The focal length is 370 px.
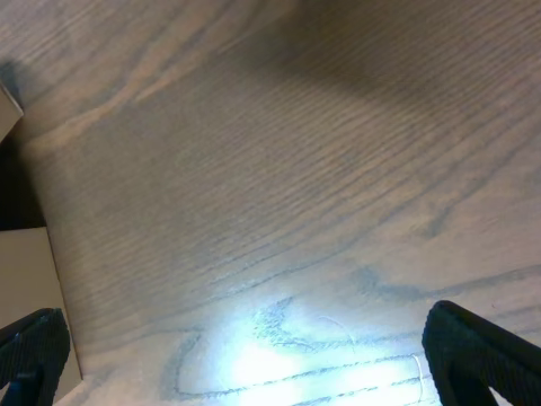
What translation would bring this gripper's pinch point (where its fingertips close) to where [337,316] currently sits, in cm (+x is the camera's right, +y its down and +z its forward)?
(5.3, 4.4, 16.1)

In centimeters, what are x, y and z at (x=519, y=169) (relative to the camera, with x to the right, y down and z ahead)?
(15.1, -2.0, 23.4)

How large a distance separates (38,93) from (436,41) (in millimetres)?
301

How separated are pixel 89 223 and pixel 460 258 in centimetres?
27.0

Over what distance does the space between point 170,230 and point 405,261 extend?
6.56 inches

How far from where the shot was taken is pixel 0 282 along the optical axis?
0.233 metres

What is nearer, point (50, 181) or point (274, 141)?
point (274, 141)

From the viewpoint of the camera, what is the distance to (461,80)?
0.237 m

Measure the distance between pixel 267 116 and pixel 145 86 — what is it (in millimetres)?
98

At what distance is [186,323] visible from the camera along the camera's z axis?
27.4 cm

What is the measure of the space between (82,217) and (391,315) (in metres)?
0.243

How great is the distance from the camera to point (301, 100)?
0.253 meters

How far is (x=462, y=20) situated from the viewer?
235mm

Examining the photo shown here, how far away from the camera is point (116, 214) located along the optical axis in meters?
0.280

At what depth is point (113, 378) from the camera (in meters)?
0.287

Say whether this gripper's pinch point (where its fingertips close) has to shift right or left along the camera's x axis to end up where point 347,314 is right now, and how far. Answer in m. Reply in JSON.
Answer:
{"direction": "right", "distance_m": 0.060}

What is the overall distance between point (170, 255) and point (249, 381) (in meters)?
0.110

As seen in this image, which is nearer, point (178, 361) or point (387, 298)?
point (387, 298)

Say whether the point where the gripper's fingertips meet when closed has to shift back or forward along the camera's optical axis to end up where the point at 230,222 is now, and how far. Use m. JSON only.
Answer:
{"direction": "forward", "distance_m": 0.171}

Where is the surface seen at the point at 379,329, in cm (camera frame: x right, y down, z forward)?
(7.3, 8.5, 25.2)

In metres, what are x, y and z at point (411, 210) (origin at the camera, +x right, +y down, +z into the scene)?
(0.091, 0.005, 0.245)

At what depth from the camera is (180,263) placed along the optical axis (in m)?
0.273

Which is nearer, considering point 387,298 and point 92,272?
point 387,298

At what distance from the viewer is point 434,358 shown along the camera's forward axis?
0.311 ft

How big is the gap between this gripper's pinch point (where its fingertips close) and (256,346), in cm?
18.5
